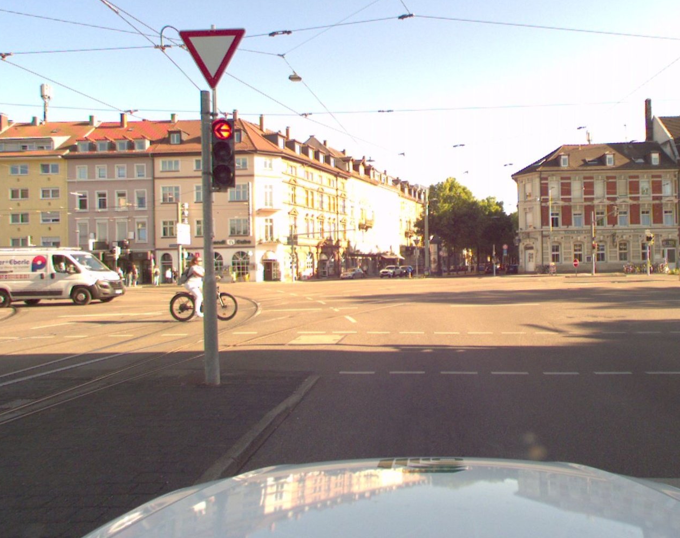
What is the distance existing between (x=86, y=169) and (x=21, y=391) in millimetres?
62316

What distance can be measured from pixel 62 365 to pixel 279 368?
3279 mm

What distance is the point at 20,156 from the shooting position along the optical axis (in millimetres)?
63387

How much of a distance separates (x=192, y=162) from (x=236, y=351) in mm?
55531

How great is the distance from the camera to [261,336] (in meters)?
10.6

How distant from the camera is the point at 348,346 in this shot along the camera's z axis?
29.5ft

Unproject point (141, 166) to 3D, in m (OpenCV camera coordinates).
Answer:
(-21.49, -11.39, 62.08)

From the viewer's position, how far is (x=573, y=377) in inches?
249

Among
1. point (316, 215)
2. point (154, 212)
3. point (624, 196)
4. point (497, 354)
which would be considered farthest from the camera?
point (316, 215)

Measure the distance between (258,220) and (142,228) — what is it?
515 inches

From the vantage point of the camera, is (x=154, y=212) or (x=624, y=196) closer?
(x=624, y=196)

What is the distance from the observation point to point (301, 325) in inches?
486

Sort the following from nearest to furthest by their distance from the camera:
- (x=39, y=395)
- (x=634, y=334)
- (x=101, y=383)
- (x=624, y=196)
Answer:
(x=39, y=395), (x=101, y=383), (x=634, y=334), (x=624, y=196)

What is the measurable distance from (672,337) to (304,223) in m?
58.4

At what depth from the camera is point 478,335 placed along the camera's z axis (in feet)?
33.2

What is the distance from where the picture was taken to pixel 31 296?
22.0 metres

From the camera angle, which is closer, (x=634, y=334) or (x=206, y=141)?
(x=206, y=141)

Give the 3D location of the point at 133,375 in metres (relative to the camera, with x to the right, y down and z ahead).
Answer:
(-2.67, 1.39, 7.46)

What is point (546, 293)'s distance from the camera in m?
20.5

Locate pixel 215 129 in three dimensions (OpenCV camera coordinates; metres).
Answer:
(-1.44, -1.65, 6.51)

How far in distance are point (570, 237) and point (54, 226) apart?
188 feet

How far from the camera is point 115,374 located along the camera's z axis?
293 inches

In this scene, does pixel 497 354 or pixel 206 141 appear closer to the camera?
pixel 206 141
